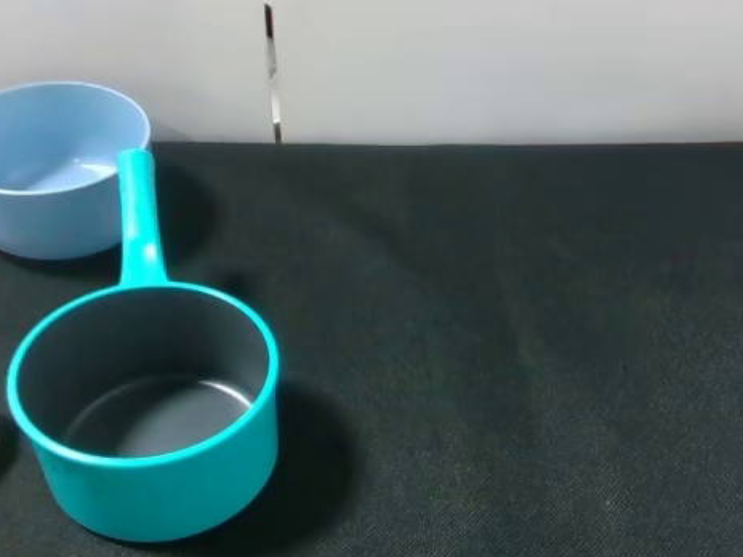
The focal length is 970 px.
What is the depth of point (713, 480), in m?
0.483
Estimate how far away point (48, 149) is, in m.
0.615
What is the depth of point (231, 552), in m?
0.434
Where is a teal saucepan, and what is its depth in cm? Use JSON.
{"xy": [141, 384], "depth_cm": 49.6}
